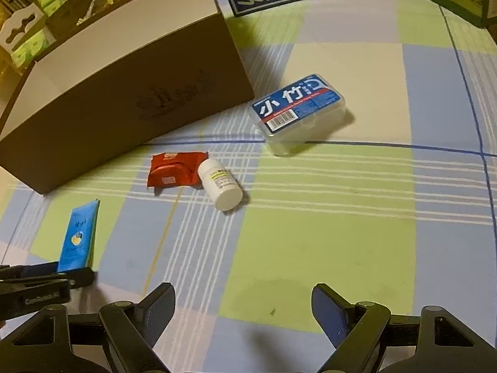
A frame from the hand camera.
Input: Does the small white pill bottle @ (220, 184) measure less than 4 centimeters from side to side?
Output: Yes
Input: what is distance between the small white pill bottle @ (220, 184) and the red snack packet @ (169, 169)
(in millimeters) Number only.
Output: 68
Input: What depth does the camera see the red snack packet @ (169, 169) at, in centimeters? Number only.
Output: 30.4
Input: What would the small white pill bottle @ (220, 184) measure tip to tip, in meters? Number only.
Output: 0.053
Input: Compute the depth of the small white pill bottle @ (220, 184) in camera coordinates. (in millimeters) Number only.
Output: 267
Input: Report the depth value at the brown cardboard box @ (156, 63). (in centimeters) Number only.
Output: 27.1
